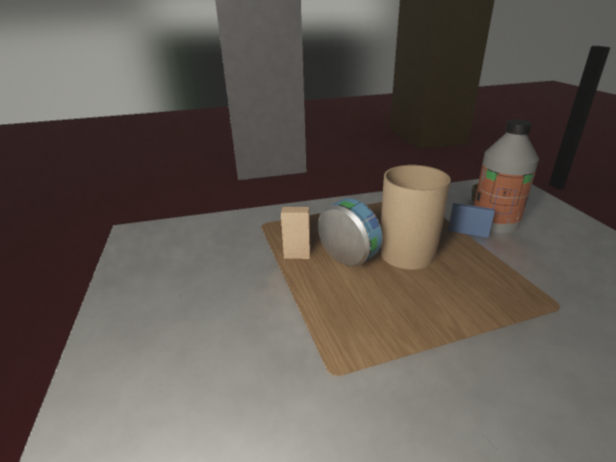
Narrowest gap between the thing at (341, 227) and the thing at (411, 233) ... 11 mm
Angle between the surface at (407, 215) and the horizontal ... 89 degrees
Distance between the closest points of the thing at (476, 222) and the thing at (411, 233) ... 54 mm
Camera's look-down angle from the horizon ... 31 degrees
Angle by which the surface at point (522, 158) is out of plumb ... 36 degrees
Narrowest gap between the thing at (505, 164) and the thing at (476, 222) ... 16 mm
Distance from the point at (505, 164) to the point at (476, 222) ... 89 mm
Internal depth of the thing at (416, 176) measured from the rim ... 107 mm
